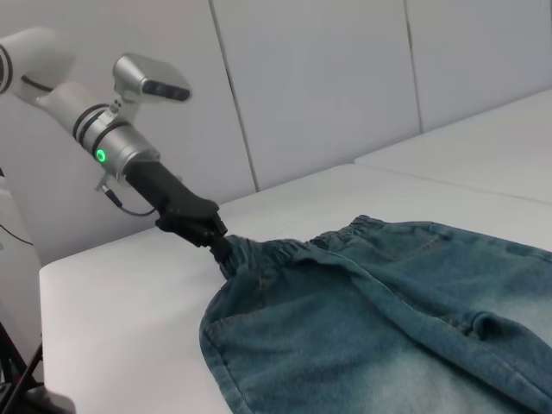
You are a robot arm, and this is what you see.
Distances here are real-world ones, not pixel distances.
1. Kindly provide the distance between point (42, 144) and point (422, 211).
Just about 59.5cm.
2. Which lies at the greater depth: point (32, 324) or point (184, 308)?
The farther one is point (32, 324).
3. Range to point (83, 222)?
Roughly 89.8cm.
